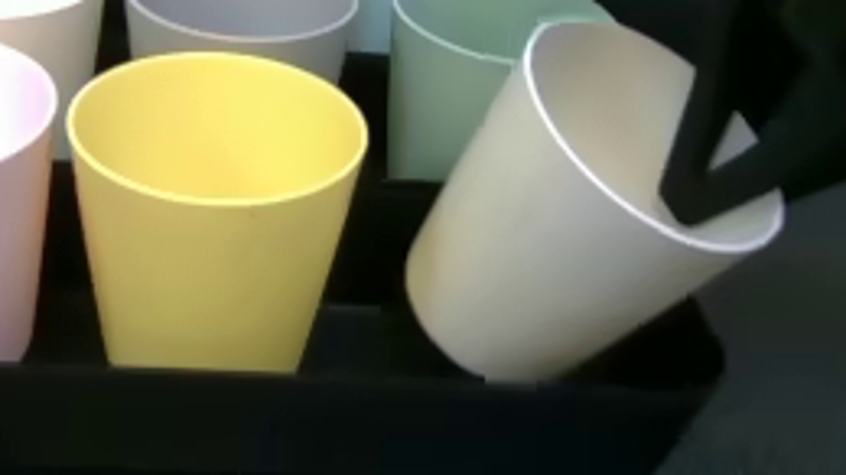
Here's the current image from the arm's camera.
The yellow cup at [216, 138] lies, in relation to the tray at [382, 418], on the left side of it in the image.
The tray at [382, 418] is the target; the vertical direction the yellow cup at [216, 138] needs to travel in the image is down.
